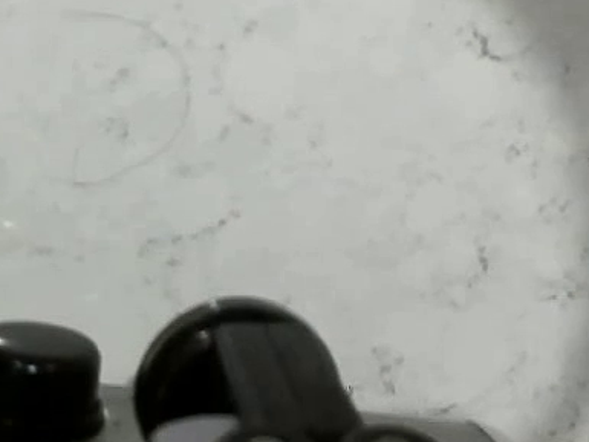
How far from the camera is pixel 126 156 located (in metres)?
0.250

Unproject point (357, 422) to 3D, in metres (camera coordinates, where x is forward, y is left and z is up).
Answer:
(0.141, -0.007, -0.025)

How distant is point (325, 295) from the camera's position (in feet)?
0.881

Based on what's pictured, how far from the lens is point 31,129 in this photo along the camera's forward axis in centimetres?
24.4

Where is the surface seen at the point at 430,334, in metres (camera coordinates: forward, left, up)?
(0.277, -0.031, -0.027)

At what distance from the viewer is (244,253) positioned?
0.858 ft

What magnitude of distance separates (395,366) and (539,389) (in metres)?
0.036

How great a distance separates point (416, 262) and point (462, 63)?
0.046m

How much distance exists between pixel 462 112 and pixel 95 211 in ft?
0.279

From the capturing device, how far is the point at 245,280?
26.3 centimetres

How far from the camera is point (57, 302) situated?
254 millimetres

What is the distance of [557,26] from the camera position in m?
0.267

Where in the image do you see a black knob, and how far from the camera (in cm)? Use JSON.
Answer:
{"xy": [35, 377], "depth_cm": 19.1}

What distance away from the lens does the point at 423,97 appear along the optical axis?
0.263 metres
